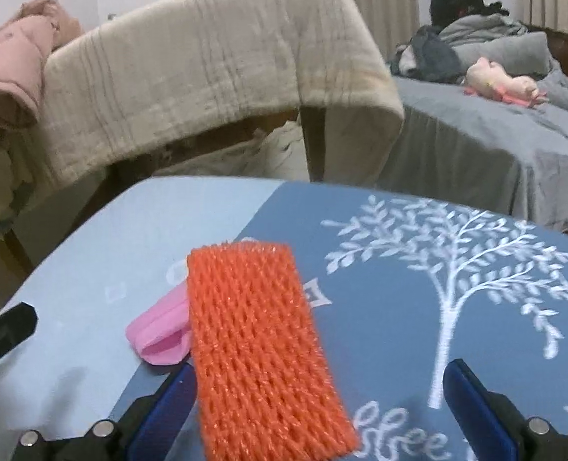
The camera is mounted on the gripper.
- closer to viewer pixel (410, 295) vs pixel (232, 218): pixel (410, 295)
- est. distance pixel (249, 456) to pixel (232, 218): 21cm
- pixel (249, 456) camera depth: 10cm
- pixel (102, 195) distance from viewpoint: 164cm
- pixel (527, 189) depth (from camera): 50cm
- pixel (361, 378) z distance from camera: 14cm
- pixel (287, 350) to pixel (527, 189) dist: 65cm
- pixel (287, 350) distance from lens: 14cm
